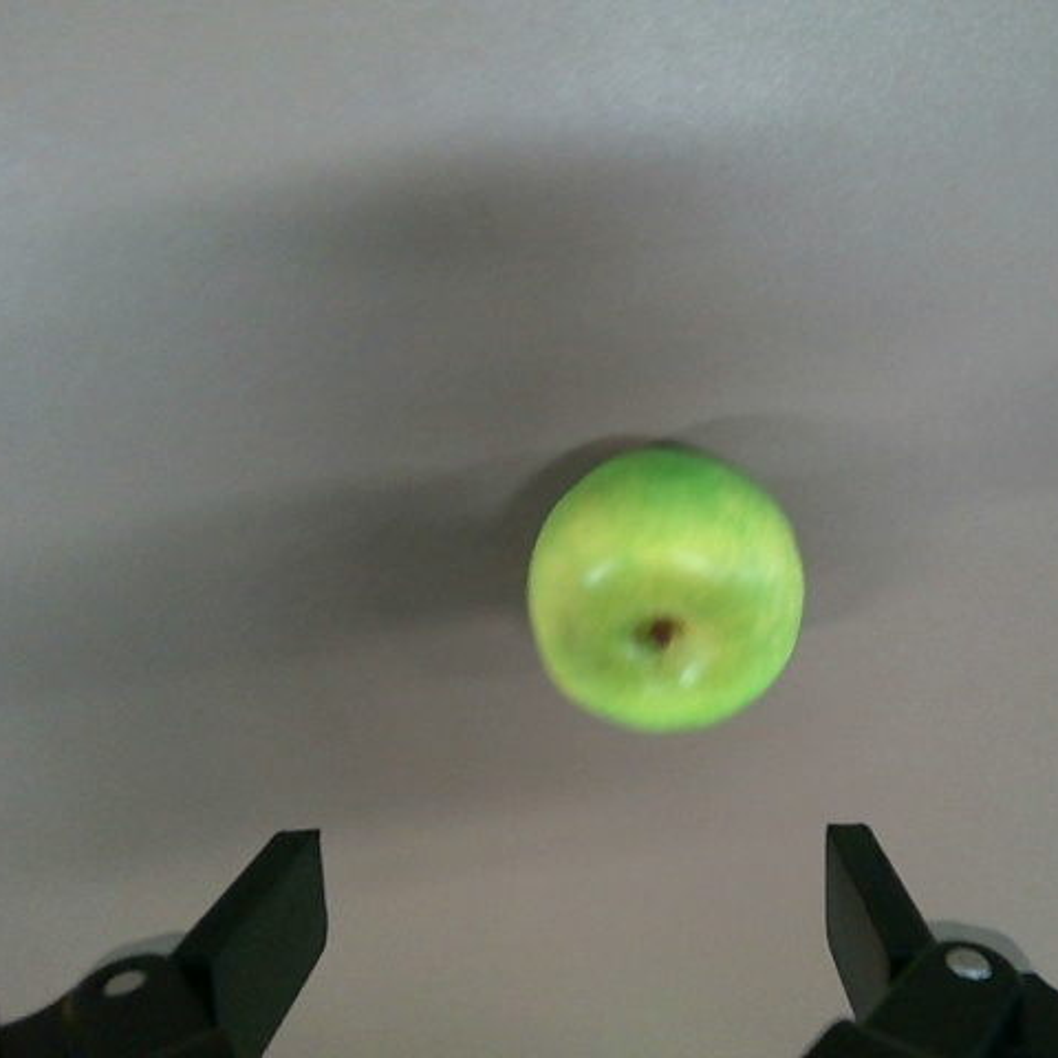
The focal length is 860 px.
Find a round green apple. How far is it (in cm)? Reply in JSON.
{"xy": [664, 587], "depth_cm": 23.6}
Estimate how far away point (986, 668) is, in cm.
32.0
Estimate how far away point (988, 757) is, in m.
0.337
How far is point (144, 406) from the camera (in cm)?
27.3
